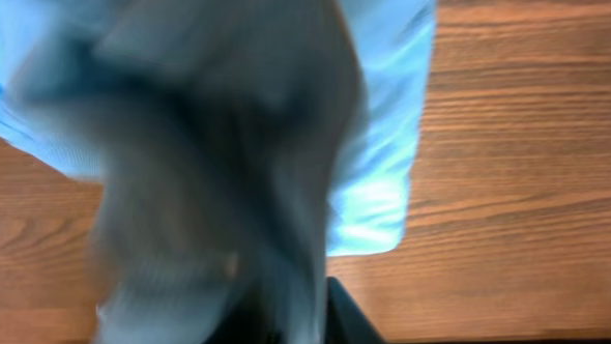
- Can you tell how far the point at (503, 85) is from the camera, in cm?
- about 17.7 centimetres
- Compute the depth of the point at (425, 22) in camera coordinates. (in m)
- about 0.139 metres
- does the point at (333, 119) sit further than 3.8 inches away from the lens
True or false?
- true
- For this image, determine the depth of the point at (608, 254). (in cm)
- about 26.1 centimetres
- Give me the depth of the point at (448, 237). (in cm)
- about 25.1 centimetres
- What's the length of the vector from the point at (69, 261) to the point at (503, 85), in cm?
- about 33.9 centimetres
